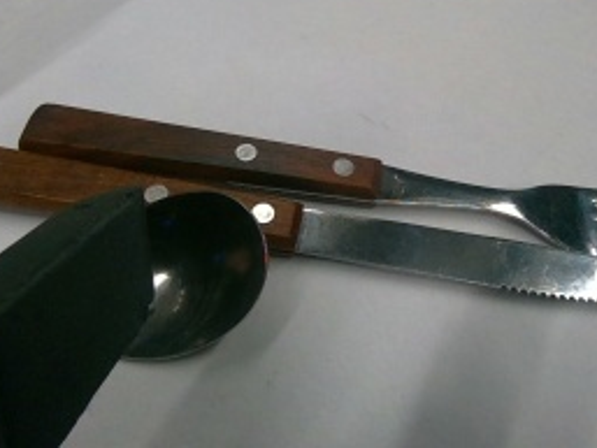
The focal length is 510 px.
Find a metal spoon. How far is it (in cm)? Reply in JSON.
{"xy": [196, 275], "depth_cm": 11.5}
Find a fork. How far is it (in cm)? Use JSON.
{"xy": [412, 179], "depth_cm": 14.3}
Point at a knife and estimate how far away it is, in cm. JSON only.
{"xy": [319, 233], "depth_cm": 12.9}
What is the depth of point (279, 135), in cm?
15.4
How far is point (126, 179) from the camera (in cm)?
12.7
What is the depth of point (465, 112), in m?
0.167
